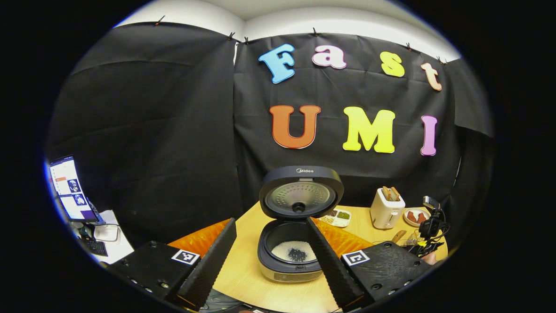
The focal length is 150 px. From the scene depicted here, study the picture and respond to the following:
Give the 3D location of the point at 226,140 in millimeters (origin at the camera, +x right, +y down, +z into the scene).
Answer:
(-335, -119, 929)

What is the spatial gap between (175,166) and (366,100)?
3.812ft

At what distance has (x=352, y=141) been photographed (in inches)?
31.73

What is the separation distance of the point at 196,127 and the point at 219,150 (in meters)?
0.224

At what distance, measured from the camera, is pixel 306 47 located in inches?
29.71

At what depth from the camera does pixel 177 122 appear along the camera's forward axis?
25.42 inches

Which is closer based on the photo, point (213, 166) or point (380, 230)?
point (380, 230)

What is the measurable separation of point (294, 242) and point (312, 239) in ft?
1.416

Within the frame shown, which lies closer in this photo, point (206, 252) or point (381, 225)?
point (206, 252)

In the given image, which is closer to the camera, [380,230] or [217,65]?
[380,230]

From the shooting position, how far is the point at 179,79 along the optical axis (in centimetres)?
57.6

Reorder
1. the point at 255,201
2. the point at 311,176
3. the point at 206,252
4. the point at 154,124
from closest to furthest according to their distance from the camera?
the point at 206,252
the point at 311,176
the point at 154,124
the point at 255,201

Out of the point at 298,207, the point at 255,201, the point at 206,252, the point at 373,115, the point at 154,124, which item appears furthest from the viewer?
the point at 255,201

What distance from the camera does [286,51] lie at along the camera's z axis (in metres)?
0.793

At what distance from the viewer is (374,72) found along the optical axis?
25.82 inches

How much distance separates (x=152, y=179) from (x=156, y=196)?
0.107 m

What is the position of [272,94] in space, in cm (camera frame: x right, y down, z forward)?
(-3.6, -45.4, 89.7)

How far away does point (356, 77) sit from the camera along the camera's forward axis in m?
0.710

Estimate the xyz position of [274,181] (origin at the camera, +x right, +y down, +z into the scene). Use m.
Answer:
(-0.007, 0.063, 0.327)

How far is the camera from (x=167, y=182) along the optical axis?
64.2cm

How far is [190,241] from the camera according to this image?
0.085 m

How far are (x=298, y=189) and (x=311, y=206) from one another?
0.346ft

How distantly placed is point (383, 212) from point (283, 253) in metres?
0.451
